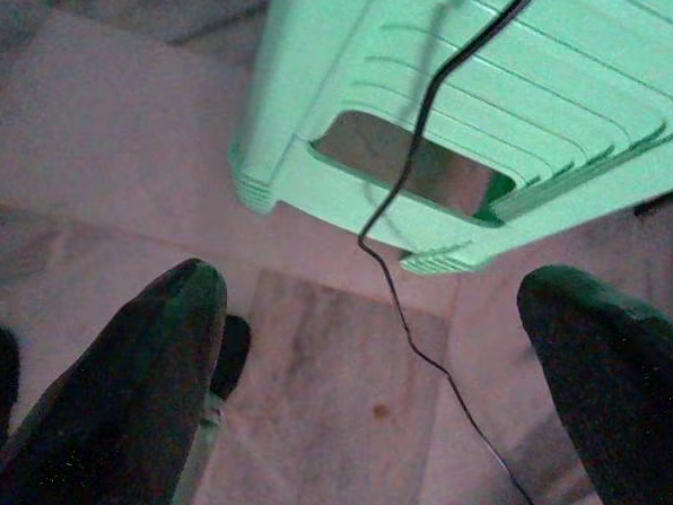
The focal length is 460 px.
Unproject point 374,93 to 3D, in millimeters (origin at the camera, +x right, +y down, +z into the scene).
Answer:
(25, -104, 298)

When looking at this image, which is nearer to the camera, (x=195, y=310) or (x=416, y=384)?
(x=195, y=310)

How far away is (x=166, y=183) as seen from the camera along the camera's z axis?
2.120 feet

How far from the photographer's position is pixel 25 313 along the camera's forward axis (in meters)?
0.61

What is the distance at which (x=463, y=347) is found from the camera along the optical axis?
686 millimetres

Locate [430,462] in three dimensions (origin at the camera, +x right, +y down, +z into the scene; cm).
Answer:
(13.6, 30.3, 66.3)

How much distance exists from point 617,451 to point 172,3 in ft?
2.54

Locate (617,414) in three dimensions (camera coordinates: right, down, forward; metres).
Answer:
(0.044, 0.025, 0.072)

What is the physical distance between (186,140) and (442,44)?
0.50 metres

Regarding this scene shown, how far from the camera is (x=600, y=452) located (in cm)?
7.6

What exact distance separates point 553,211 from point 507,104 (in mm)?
128

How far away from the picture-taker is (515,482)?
0.69 meters

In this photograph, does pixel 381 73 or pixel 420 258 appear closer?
pixel 381 73

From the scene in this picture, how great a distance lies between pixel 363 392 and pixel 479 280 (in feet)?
0.80

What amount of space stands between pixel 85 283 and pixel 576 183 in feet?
1.99

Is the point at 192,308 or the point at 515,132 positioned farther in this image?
the point at 515,132

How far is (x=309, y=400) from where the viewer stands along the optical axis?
2.120 feet

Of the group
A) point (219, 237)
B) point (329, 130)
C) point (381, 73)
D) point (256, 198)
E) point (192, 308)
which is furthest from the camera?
point (219, 237)

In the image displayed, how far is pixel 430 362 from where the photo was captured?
2.217ft

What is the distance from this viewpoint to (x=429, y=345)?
677mm

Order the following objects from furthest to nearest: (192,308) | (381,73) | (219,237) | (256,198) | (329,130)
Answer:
(219,237) > (256,198) > (329,130) > (381,73) > (192,308)

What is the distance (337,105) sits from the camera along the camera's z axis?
31.8 centimetres
